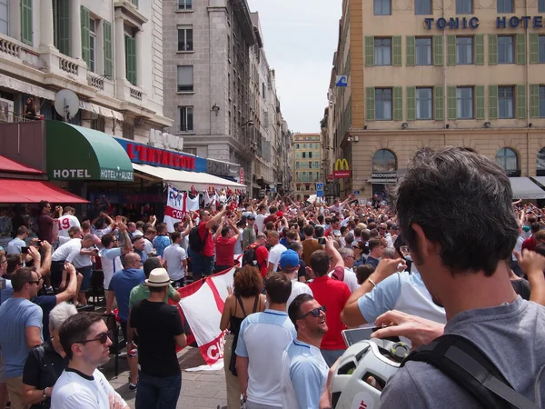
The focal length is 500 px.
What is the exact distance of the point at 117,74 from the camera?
67.4 ft

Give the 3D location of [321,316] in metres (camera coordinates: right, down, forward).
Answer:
(0.35, 0.80, 3.55)

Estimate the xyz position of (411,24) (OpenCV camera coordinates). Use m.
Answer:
(9.33, -12.09, 33.44)

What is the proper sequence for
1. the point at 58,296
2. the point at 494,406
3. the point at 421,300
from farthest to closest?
the point at 58,296 > the point at 421,300 > the point at 494,406

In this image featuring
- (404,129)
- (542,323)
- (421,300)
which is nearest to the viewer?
(542,323)

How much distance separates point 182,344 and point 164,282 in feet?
2.04

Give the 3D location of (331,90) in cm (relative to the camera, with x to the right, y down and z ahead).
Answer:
(903, -1730, 7531)

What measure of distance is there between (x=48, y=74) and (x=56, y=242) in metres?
6.50

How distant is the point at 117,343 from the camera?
23.5ft

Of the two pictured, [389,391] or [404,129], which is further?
[404,129]

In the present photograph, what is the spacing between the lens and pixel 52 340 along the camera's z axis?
12.5ft

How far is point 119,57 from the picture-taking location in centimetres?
2053

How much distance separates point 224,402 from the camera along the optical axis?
6.12 meters

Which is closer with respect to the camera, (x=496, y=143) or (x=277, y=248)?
(x=277, y=248)

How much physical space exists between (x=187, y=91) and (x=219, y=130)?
3.85m

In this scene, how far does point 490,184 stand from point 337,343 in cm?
372

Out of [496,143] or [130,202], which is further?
[496,143]

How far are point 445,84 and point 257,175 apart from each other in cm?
3291

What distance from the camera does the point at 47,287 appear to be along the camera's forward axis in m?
6.58

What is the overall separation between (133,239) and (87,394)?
7.03 metres

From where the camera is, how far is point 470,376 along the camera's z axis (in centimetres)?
110

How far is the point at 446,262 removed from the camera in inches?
52.1

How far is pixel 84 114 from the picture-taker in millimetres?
17781
